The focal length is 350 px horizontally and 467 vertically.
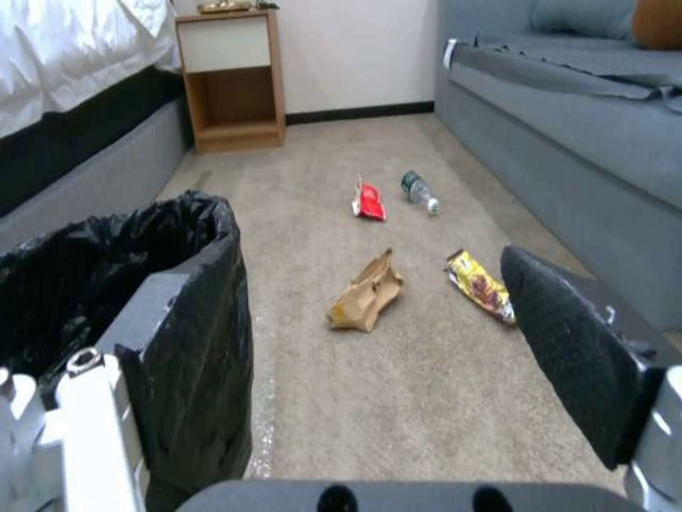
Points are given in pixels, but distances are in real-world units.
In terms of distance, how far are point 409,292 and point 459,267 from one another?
129 millimetres

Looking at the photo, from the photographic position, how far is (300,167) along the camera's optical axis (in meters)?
1.418

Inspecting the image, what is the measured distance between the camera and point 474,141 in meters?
1.388

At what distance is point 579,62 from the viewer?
0.816 m

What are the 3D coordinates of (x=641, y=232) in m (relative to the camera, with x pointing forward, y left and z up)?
(0.639, -0.558, 0.033)

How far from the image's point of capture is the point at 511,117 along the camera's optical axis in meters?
1.059

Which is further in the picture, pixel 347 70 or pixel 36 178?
pixel 347 70

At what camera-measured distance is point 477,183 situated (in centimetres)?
120.3

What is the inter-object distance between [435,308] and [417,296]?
0.050 metres

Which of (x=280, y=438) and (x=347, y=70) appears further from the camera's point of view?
(x=347, y=70)

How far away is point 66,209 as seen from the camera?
85.1cm

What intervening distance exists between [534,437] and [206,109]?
1723mm

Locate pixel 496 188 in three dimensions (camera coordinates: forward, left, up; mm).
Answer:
(1163, -525, 170)

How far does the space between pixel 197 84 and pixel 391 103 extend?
0.999m

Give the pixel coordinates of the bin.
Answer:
(177, 300)

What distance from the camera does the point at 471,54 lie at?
4.308 ft

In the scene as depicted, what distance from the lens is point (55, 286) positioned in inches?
16.04

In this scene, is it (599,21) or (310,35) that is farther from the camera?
(310,35)
